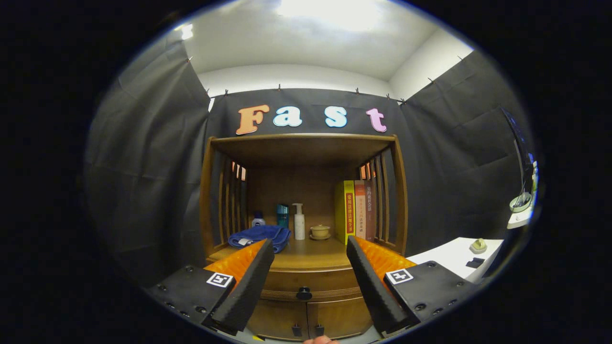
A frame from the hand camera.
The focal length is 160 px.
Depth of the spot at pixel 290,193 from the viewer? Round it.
75 cm
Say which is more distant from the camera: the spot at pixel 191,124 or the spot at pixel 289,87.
The spot at pixel 289,87
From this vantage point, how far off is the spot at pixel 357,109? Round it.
152 cm
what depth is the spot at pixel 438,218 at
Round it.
104 cm
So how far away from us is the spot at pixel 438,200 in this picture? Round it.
108 cm
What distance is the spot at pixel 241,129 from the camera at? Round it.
135 cm
